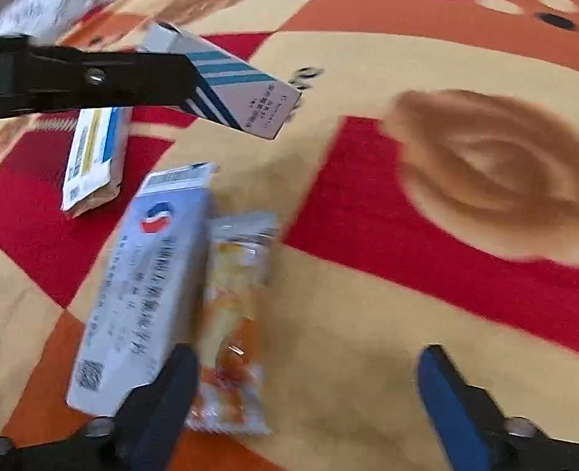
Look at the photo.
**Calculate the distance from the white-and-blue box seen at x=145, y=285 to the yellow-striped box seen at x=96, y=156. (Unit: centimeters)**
The distance is about 11.3 cm.

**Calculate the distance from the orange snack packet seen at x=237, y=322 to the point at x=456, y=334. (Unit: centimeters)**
The distance is about 8.1 cm.

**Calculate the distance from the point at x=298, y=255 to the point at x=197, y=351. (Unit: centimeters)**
The distance is about 5.8 cm.

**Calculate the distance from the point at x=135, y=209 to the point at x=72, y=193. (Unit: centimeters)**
The distance is about 6.2 cm.

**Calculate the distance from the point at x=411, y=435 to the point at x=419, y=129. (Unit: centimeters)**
The distance is about 14.5 cm.

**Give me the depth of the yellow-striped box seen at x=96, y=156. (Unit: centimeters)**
The yellow-striped box seen at x=96, y=156 sits about 21.4 cm away.

